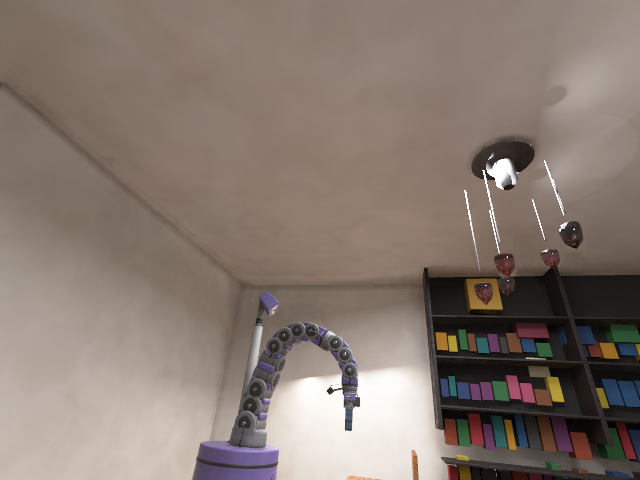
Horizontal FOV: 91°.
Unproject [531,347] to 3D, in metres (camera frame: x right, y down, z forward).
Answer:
(2.152, 1.094, 3.179)

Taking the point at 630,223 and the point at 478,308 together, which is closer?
the point at 630,223

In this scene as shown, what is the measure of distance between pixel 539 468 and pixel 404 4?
3.655 meters

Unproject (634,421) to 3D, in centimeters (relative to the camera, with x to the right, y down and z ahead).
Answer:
(258.3, 149.0, 256.6)

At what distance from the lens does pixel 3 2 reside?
1.440 metres

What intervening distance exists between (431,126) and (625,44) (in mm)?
866

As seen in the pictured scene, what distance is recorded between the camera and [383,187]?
2395mm

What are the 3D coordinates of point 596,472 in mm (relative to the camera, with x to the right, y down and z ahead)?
(2517, 2116, 2844)

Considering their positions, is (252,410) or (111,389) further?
(111,389)

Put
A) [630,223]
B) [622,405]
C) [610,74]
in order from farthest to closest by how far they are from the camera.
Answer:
[622,405], [630,223], [610,74]

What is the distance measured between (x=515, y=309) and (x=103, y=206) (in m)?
4.108

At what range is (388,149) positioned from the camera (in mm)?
2052

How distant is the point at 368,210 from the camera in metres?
2.678

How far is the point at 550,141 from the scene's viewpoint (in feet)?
6.222

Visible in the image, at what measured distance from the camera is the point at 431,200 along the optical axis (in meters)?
2.491

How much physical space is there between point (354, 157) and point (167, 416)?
298.0 centimetres

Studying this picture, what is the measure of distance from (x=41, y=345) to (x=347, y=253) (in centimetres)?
257.4

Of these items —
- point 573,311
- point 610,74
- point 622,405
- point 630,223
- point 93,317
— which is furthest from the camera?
point 573,311

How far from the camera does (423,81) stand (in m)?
1.622

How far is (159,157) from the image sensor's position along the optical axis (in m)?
2.288

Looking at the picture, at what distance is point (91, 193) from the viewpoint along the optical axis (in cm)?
234.9

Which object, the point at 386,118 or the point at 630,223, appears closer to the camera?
the point at 386,118

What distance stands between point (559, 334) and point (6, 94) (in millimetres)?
4893
